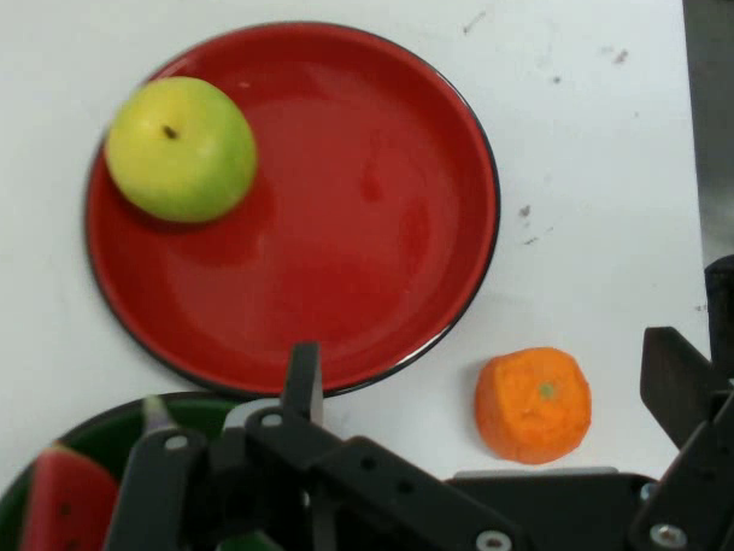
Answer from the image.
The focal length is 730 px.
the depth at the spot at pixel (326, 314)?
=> 42.3cm
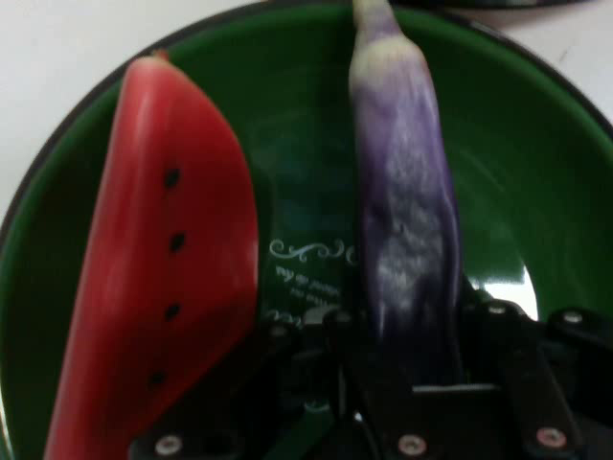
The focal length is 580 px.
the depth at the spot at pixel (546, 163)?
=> 19.4cm
